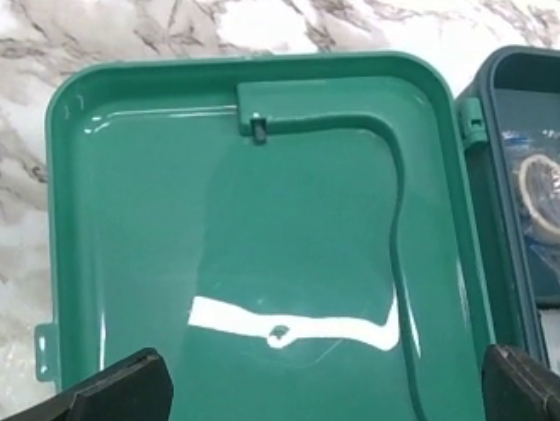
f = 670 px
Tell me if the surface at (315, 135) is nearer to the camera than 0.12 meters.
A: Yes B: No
B
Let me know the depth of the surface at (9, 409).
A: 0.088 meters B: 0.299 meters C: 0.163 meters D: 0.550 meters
B
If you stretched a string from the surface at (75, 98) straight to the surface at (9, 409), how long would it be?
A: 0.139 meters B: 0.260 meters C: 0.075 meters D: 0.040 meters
A
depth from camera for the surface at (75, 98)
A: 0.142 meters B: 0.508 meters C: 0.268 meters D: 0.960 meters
C
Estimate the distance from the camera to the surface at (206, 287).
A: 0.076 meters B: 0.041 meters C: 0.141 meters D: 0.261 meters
D
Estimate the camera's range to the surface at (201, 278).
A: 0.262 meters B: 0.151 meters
A
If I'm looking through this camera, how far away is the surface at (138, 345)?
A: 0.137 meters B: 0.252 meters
B
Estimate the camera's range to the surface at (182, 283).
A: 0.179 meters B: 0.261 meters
B
